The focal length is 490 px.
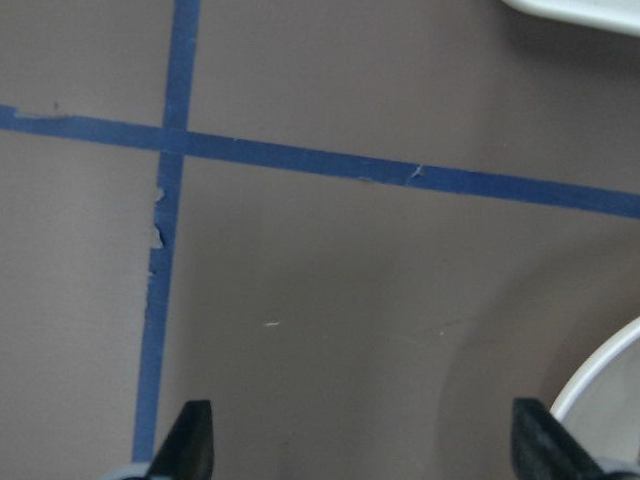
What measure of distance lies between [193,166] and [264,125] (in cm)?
3.3

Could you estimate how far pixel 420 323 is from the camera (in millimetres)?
216

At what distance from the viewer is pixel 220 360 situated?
0.719ft

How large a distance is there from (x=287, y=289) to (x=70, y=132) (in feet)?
0.36

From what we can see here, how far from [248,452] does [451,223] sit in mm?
140

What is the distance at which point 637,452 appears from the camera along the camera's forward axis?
223 millimetres

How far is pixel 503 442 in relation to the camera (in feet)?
0.75

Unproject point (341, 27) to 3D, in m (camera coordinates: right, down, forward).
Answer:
(0.008, -0.082, 0.188)

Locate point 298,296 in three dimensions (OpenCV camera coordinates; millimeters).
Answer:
(-9, 25, 213)

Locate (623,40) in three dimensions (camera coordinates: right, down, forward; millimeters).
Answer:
(118, -77, 189)

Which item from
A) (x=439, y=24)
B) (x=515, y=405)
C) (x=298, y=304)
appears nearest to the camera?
(x=515, y=405)

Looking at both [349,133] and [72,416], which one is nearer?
[349,133]

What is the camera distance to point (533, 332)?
0.22 m

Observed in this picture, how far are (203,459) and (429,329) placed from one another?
0.12 m

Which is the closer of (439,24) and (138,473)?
(439,24)

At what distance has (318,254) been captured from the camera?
208 mm

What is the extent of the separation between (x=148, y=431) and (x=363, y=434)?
9.9 centimetres

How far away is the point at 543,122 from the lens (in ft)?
0.65

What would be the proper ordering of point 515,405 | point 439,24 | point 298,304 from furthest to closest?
1. point 298,304
2. point 439,24
3. point 515,405

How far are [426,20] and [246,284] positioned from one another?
5.03 inches

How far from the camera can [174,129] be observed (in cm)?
19.6

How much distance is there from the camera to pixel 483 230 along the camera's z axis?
0.21 m
